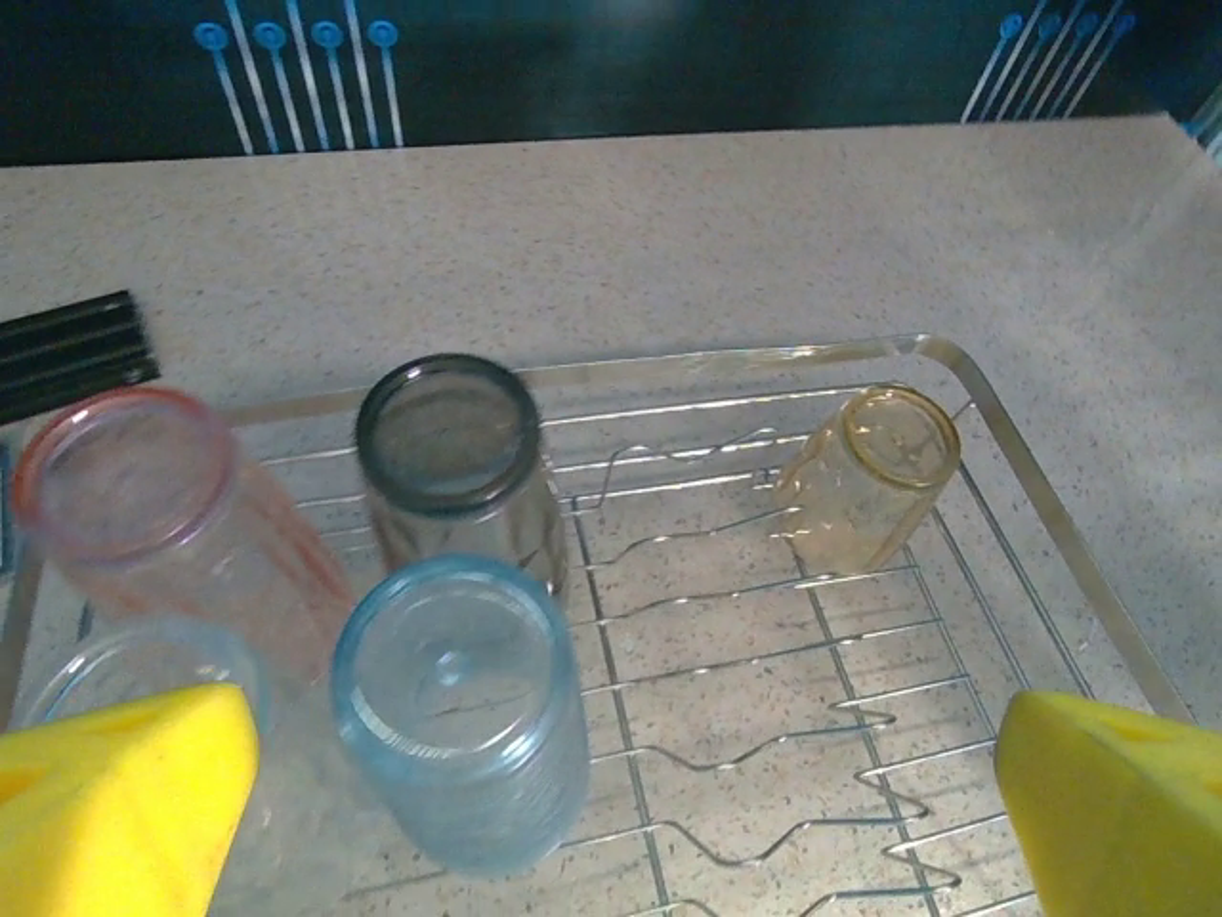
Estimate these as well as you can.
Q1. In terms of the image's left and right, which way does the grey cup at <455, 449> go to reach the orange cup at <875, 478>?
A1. right

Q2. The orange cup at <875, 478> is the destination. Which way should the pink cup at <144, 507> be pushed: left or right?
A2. right

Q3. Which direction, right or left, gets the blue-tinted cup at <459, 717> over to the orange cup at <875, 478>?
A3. right

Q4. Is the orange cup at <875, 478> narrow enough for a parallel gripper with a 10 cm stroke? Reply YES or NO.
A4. YES

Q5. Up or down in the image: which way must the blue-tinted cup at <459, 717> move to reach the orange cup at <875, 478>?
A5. up

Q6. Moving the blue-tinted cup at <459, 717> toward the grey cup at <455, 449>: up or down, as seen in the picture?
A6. up

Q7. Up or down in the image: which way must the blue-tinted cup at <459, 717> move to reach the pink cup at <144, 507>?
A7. up

